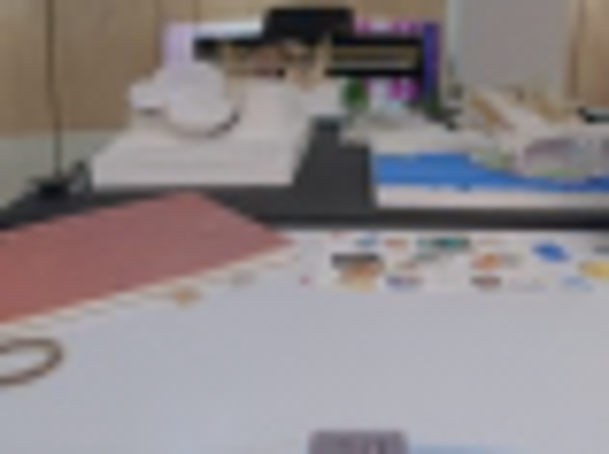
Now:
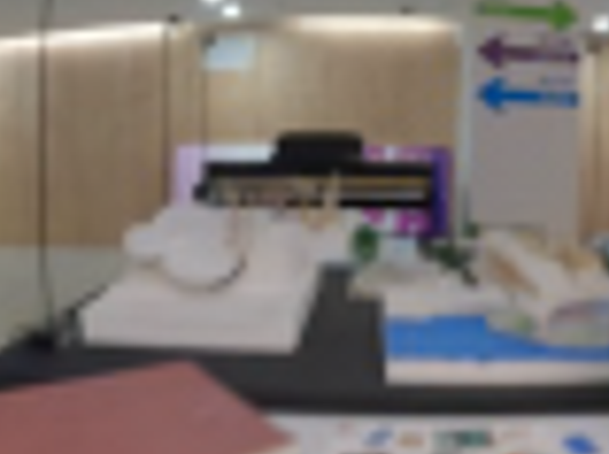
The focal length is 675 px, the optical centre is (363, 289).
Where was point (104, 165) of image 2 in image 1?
[93, 48]
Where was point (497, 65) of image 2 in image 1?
out of view
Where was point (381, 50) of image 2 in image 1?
out of view
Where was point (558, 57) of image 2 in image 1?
out of view
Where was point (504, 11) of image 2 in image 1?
out of view
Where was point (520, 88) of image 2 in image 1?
out of view
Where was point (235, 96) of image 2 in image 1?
out of view
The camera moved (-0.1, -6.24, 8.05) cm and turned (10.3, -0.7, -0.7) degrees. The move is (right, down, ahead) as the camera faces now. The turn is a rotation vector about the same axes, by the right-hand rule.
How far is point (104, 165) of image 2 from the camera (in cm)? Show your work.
Same point in image 1: (93, 48)
Lens distortion: too large to triangulate
Estimated depth ≈ 555.0 cm
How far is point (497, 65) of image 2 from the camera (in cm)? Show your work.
Same point in image 1: out of view, so can't triangulate
Estimated depth ≈ 342.3 cm
